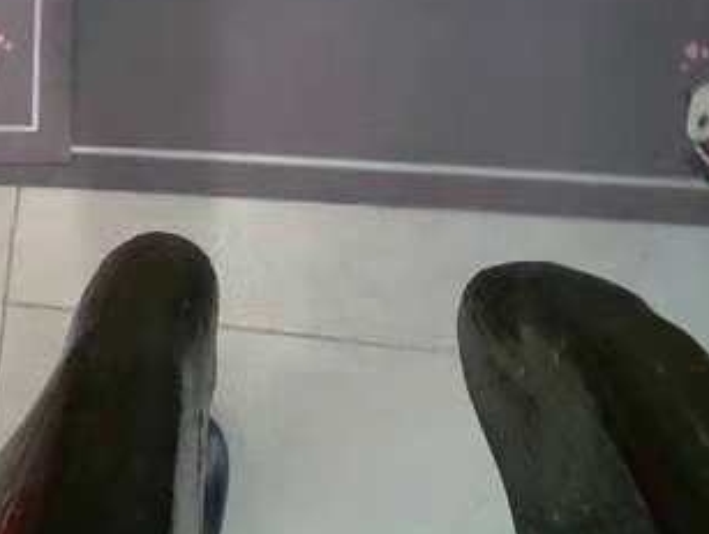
[request] Tell me: pixel 590,331 or pixel 594,139, which is nearer the camera?
A) pixel 594,139
B) pixel 590,331
[reply] B
[request] Camera-to-pixel 275,512 range?
A) 689mm
B) 1433mm
C) 994mm
[reply] A
[request] the depth at pixel 190,223?
A) 449mm
B) 293mm
C) 688mm
[reply] C
